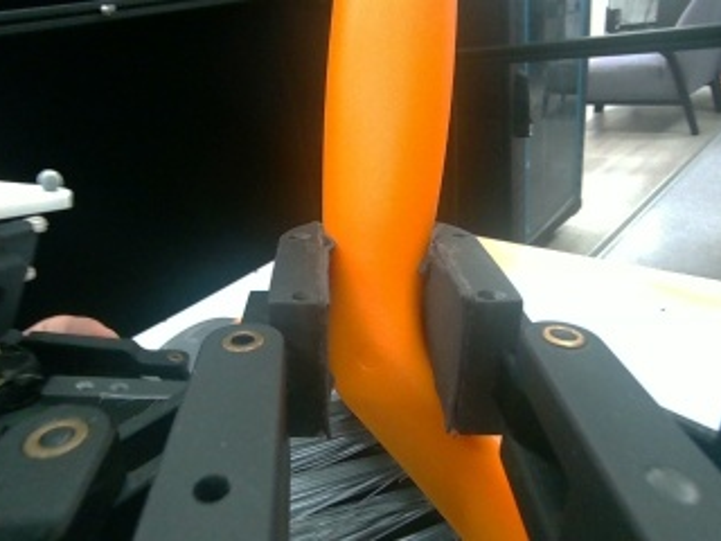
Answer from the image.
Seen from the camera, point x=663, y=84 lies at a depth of 288.2 cm.
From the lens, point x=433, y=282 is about 9.4 cm away.
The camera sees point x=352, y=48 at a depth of 8.9 cm.
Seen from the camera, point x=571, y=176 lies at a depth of 195.0 cm.
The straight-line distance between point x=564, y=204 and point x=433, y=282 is 202.3 cm.
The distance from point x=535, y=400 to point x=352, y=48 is 6.7 cm.
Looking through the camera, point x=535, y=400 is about 6.9 cm away.
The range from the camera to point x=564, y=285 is 47.2 cm.
